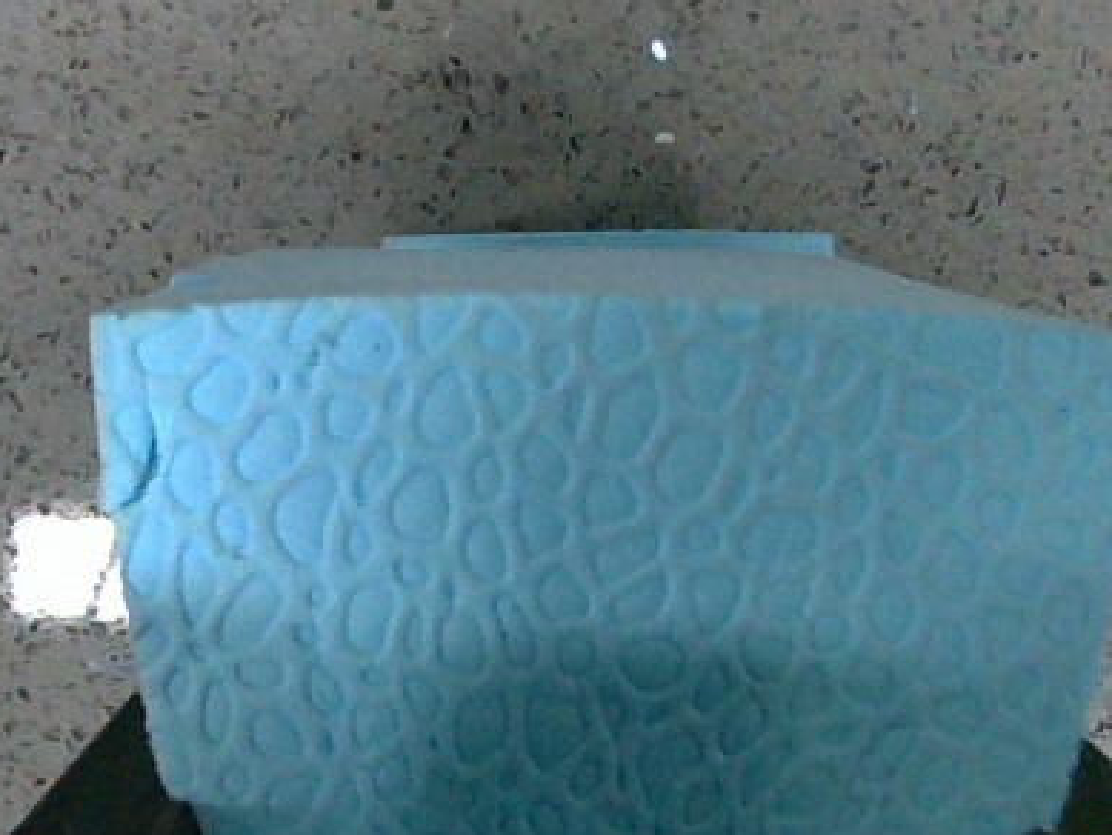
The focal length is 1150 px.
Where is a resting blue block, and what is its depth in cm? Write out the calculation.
Position in the image: (624, 607)
Edges: (135, 641), (1104, 641)
Apparent size = 1104 − 135 = 969 px
Actual size ≈ 5.9 cm
Depth = focal length × actual size / apparent size = 1150 × 5.9 / 969 = 7.0 cm
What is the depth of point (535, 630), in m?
0.07
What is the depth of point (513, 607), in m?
0.07
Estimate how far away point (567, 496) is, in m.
0.07
